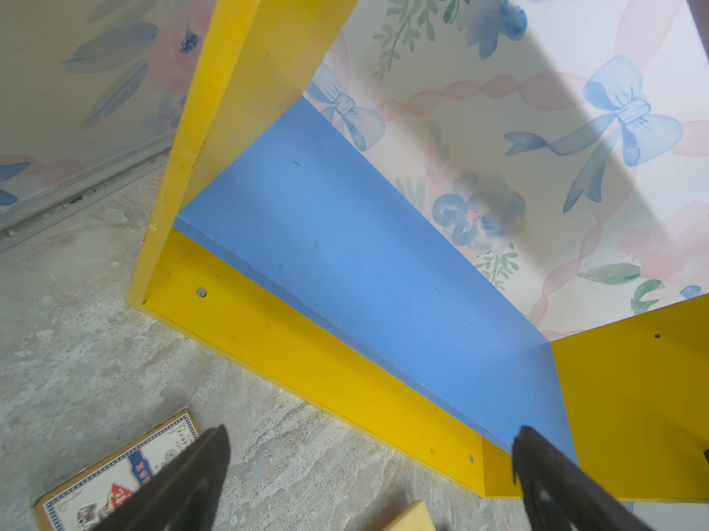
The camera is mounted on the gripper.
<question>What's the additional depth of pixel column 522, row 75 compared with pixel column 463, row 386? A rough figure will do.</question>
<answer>11 centimetres</answer>
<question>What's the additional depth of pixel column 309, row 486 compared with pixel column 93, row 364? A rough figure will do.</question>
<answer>5 centimetres</answer>
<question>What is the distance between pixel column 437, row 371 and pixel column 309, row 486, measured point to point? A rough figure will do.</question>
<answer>17 centimetres</answer>
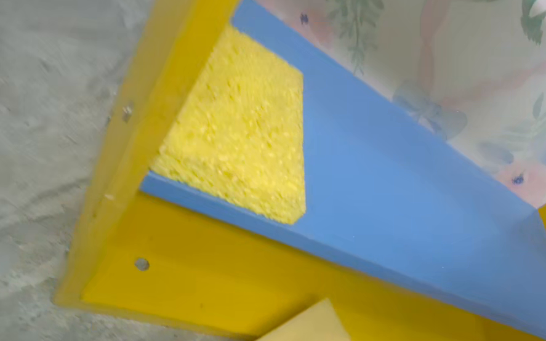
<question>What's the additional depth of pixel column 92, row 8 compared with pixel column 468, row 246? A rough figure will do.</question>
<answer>15 centimetres</answer>
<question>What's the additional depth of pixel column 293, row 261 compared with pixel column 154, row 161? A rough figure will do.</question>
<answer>19 centimetres</answer>
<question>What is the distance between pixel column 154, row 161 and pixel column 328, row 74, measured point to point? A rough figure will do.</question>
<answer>20 centimetres</answer>
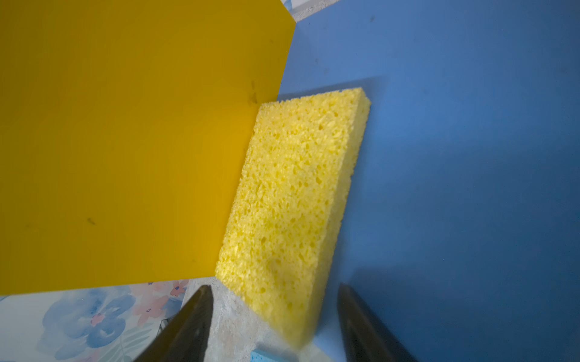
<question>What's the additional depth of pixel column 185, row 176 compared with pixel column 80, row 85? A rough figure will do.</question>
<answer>4 centimetres</answer>
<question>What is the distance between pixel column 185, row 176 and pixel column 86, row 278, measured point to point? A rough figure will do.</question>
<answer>6 centimetres</answer>
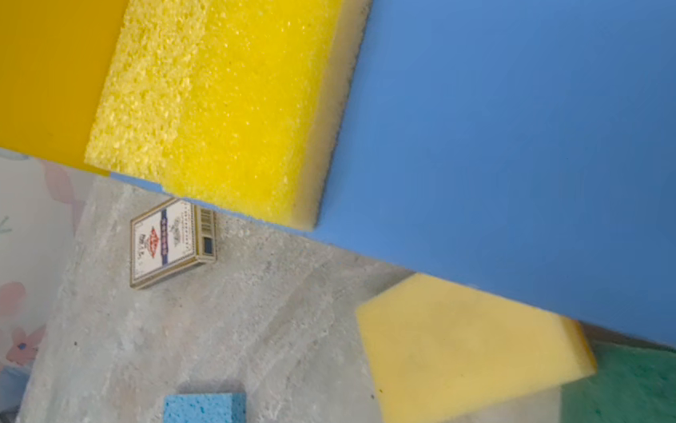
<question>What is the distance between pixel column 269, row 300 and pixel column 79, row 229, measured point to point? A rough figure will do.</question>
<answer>29 centimetres</answer>
